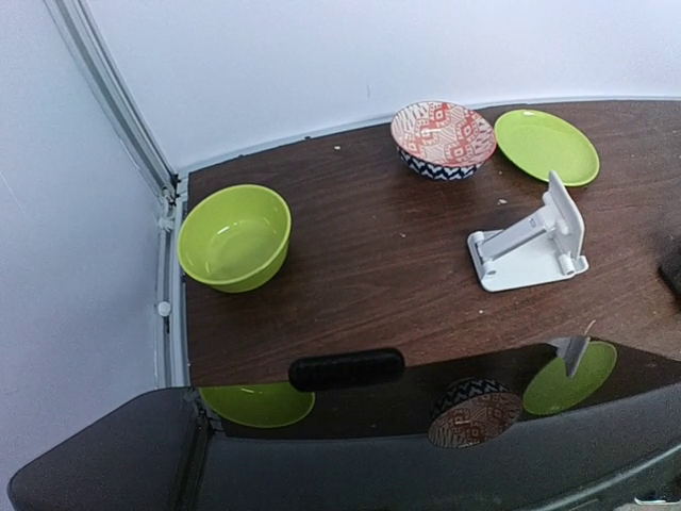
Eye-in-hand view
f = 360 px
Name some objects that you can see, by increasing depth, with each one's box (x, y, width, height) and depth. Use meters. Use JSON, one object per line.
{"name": "white phone stand", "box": [468, 171, 120, 121], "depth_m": 0.332}
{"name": "green bowl", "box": [178, 184, 114, 109], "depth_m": 0.359}
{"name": "red patterned bowl", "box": [391, 101, 106, 80], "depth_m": 0.416}
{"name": "green plate", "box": [495, 110, 105, 76], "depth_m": 0.420}

